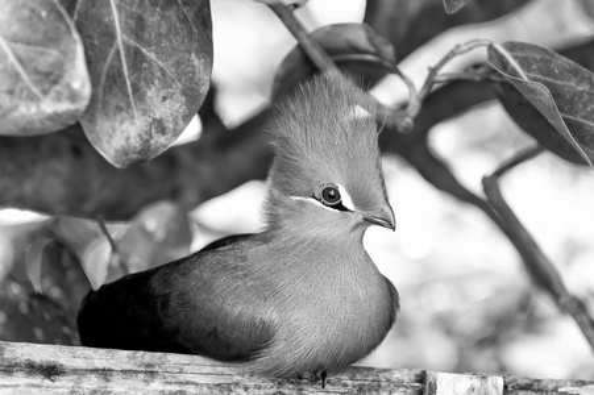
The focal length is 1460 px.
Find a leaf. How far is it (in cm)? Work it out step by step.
Location: (343, 52)
Endpoints: (277, 71), (390, 44)
Size in pixels = sqrt((390 - 277)**2 + (71 - 44)**2) = 116 px
Actual size ~ 7.4 cm
Distance from the camera = focal length * actual size / size in pixels = 1460 * 7.4 / 116 = 93.1 cm
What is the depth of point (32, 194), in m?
0.959
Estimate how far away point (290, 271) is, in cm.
82.8
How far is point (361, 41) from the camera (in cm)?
90.5
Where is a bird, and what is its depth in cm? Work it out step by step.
Location: (275, 265)
Endpoints: (183, 352), (378, 149)
Size in pixels = sqrt((378 - 183)**2 + (352 - 149)**2) = 281 px
Actual size ~ 16.1 cm
Distance from the camera = focal length * actual size / size in pixels = 1460 * 16.1 / 281 = 83.7 cm
